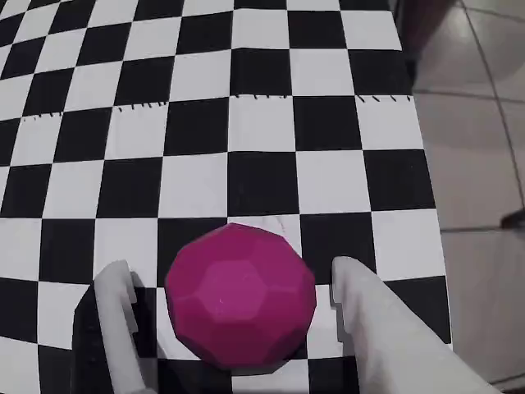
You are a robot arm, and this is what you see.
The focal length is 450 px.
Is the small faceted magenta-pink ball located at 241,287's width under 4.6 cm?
Yep

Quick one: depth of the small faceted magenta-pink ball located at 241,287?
3.3 in

